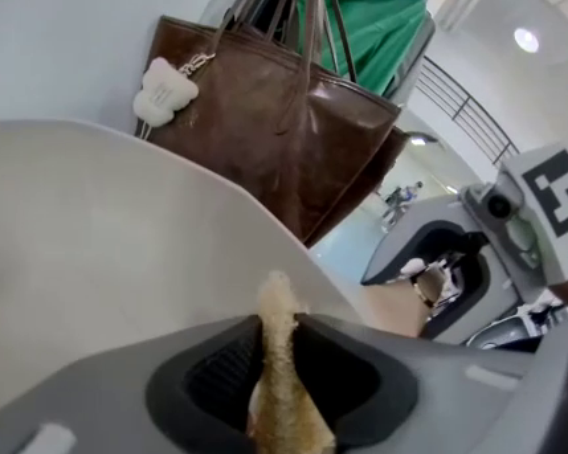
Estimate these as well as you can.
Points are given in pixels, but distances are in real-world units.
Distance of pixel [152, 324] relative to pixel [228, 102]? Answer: Best guess: 9.7in.
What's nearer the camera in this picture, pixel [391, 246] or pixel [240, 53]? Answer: pixel [391, 246]
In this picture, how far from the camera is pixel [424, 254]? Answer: It's roughly 6.4in from the lens.
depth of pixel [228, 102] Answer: 8.5in from the camera.
